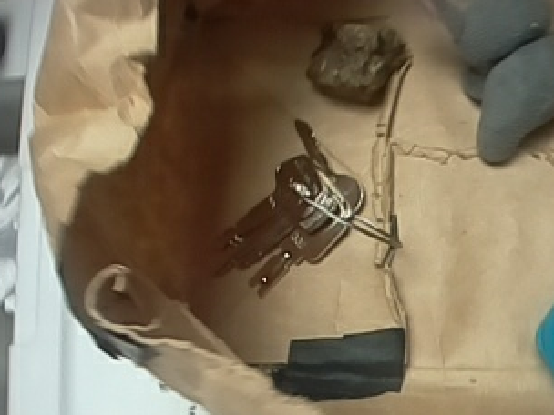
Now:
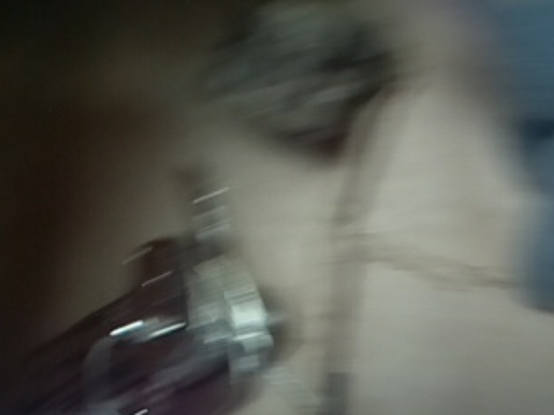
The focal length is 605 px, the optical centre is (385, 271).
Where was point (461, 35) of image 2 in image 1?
[433, 34]
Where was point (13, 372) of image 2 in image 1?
[209, 245]
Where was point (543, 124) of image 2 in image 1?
[477, 64]
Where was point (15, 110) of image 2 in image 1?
[194, 104]
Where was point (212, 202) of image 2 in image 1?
[313, 137]
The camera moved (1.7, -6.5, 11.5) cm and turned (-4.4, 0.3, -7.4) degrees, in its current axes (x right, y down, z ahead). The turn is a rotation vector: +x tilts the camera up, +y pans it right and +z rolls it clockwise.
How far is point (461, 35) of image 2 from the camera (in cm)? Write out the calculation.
In image 1: (433, 34)
Lens distortion: small
Without the rotation = (433, 34) rotated by (4.4, -0.3, 7.4) degrees = (466, -13)
Parallax in y = -13 - 35 = -48 px
Pixels from centre = -13 - 271 = -284 px
Depth = (focal length * move down - pixels from centre * move ahead) / parallax = (605 * (-6.5) - (-284) * 11.5) / (-48) = (-3932.5 - (-3266)) / (-48) = -666.5 / (-48) = 13.9 cm
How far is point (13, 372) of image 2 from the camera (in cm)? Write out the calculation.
In image 1: (209, 245)
Lens distortion: too large to triangulate
Depth by eye: about 14.2 cm
